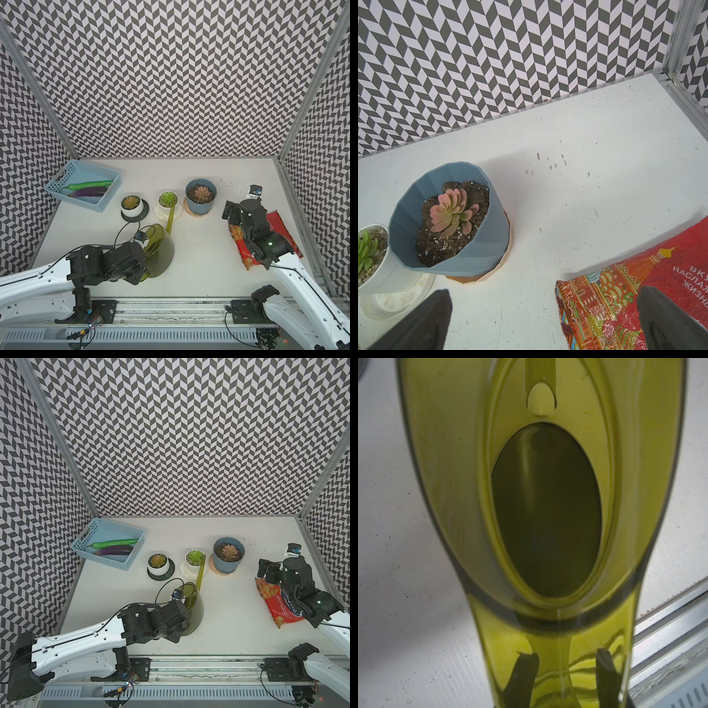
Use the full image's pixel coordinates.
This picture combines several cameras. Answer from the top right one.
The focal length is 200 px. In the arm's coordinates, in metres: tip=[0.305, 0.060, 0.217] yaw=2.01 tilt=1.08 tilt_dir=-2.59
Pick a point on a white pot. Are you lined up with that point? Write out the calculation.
White pot: pixel (358, 255)
Going straight down, the gripper lands at: (563, 315)
Error right in the picture ≈ -0.256 m
Error up in the picture ≈ 0.058 m
Picture right, in the arm's axes = (cos(yaw), sin(yaw)) = (cos(2.01), sin(2.01)) = (-0.425, 0.905)
Picture up, in the arm's axes = (-sin(yaw), cos(yaw)) = (-0.905, -0.425)
Move = error right · picture right + error up · picture up = -0.256 · (-0.425, 0.905) + 0.058 · (-0.905, -0.425) = (0.056, -0.256) m
Goal = tip + move = (0.305, 0.060) + (0.056, -0.256) = (0.361, -0.196) m
Distance to move = √(0.056² + (-0.256)²) = 0.262 m
Lined up (within 0.02 m)? 0.262 ≥ 0.02, so no
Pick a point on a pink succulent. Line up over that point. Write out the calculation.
Pink succulent: pixel (449, 217)
Going straight down, the gripper lands at: (563, 315)
Error right in the picture ≈ -0.123 m
Error up in the picture ≈ 0.091 m
Picture right, in the arm's axes = (cos(yaw), sin(yaw)) = (cos(2.01), sin(2.01)) = (-0.425, 0.905)
Picture up, in the arm's axes = (-sin(yaw), cos(yaw)) = (-0.905, -0.425)
Move = error right · picture right + error up · picture up = -0.123 · (-0.425, 0.905) + 0.091 · (-0.905, -0.425) = (-0.030, -0.150) m
Goal = tip + move = (0.305, 0.060) + (-0.030, -0.150) = (0.275, -0.090) m
Distance to move = √((-0.030)² + (-0.150)²) = 0.153 m
Lined up already (within 0.02 m)? 0.153 ≥ 0.02, so no
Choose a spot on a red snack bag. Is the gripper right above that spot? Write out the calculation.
Red snack bag: pixel (677, 288)
Going straight down, the gripper lands at: (563, 315)
Error right in the picture ≈ 0.127 m
Error up in the picture ≈ 0.022 m
Picture right, in the arm's axes = (cos(yaw), sin(yaw)) = (cos(2.01), sin(2.01)) = (-0.425, 0.905)
Picture up, in the arm's axes = (-sin(yaw), cos(yaw)) = (-0.905, -0.425)
Move = error right · picture right + error up · picture up = 0.127 · (-0.425, 0.905) + 0.022 · (-0.905, -0.425) = (-0.074, 0.106) m
Goal = tip + move = (0.305, 0.060) + (-0.074, 0.106) = (0.231, 0.166) m
Distance to move = √((-0.074)² + 0.106²) = 0.129 m
Lined up (within 0.02 m)? 0.129 ≥ 0.02, so no
